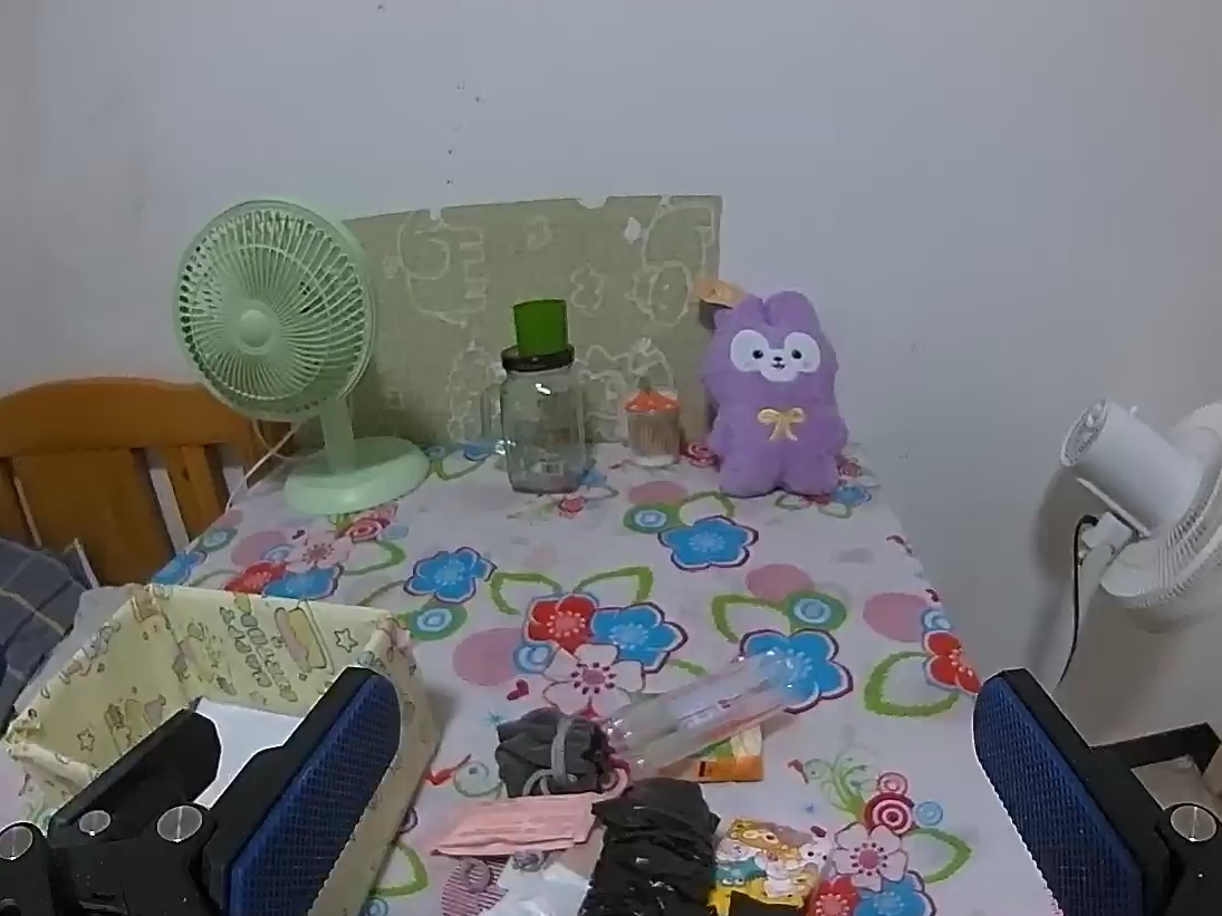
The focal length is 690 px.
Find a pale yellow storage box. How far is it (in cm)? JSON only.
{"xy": [175, 647], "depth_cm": 34.5}
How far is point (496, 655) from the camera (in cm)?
44.9
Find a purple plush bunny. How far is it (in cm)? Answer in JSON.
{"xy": [770, 360], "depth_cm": 67.1}
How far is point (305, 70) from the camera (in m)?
0.613
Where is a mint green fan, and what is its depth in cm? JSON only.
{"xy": [275, 285], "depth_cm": 50.1}
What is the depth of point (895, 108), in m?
0.650
